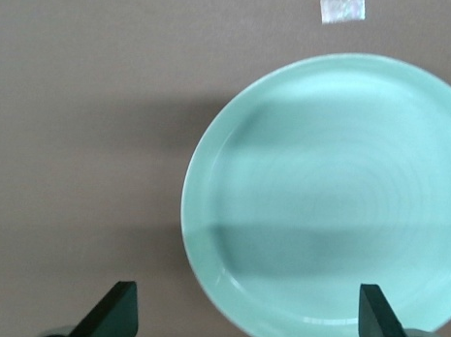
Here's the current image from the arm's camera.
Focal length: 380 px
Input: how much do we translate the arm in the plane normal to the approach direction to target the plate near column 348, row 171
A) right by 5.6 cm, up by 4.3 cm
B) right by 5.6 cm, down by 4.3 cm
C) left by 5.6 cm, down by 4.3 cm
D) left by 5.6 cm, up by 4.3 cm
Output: A
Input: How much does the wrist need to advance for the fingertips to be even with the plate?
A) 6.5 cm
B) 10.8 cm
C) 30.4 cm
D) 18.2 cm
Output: A
